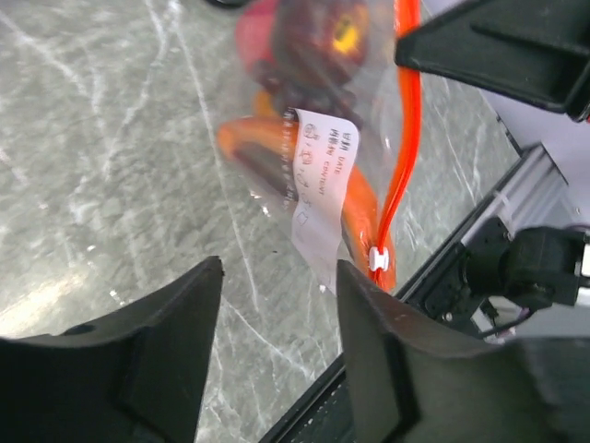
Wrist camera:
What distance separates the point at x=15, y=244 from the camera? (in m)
About 0.314 m from the camera.
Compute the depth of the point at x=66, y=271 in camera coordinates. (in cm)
Looks like 32.5 cm.
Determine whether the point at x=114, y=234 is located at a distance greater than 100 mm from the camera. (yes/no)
yes
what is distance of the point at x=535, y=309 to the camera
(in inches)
16.1 in.
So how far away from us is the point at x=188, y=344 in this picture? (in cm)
The depth is 10.2 cm.
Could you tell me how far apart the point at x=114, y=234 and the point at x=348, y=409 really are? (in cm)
Best guess: 31.6 cm.
